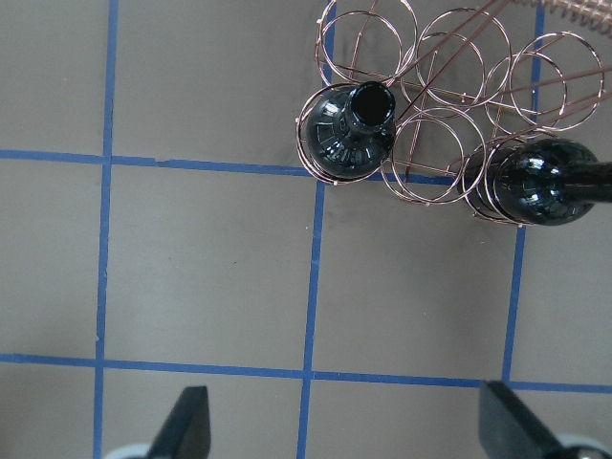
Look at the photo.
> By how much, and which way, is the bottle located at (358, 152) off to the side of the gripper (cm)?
2.5 cm to the right
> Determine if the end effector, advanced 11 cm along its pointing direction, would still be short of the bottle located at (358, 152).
Yes
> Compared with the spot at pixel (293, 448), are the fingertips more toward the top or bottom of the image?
Top
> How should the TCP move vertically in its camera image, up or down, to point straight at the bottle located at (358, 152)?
Up
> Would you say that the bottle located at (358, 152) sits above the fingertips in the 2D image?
Yes
